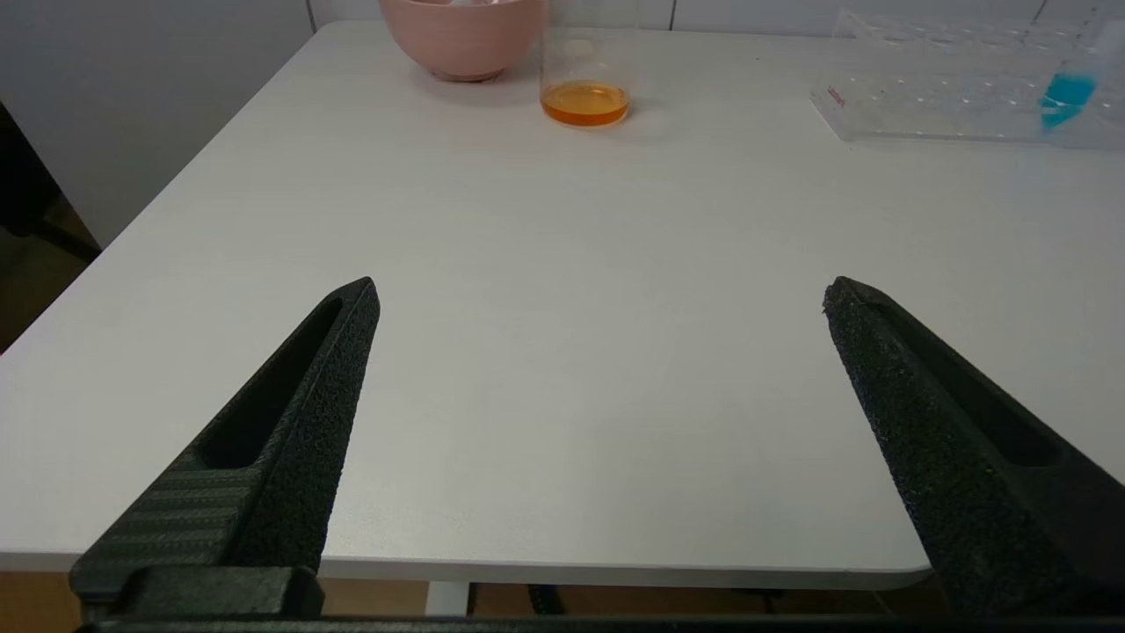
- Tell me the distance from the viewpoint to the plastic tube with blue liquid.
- 429 mm
